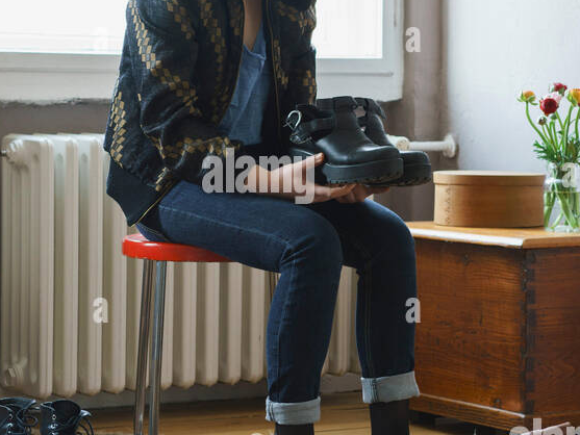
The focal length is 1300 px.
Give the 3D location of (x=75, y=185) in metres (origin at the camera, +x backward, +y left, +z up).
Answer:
(-2.83, 0.47, 0.07)

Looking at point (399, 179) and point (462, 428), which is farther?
point (462, 428)

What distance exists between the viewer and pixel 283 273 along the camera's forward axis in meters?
2.10

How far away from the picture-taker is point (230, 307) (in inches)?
120

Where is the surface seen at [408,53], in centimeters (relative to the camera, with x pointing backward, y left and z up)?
(-347, -31, 44)

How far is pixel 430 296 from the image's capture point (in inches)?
112

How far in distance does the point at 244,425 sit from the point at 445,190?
27.1 inches

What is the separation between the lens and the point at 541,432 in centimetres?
203

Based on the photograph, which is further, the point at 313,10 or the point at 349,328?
the point at 349,328

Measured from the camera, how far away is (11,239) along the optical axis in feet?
9.36

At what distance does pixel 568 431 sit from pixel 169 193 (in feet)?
2.63

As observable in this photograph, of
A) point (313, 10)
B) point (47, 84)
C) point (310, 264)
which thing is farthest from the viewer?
point (47, 84)

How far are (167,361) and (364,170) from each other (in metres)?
1.05

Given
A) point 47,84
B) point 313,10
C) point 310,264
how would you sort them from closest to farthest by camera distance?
point 310,264
point 313,10
point 47,84

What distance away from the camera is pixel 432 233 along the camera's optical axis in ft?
9.18

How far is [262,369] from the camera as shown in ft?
10.1

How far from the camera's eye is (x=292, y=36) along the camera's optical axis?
2401 mm

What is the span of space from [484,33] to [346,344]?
2.86ft

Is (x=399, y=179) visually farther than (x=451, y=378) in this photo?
No

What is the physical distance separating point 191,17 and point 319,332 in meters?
0.59

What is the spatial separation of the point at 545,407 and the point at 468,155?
37.2 inches

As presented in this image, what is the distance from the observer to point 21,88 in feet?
9.69

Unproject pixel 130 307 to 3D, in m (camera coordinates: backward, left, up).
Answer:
(-2.94, 0.36, -0.20)
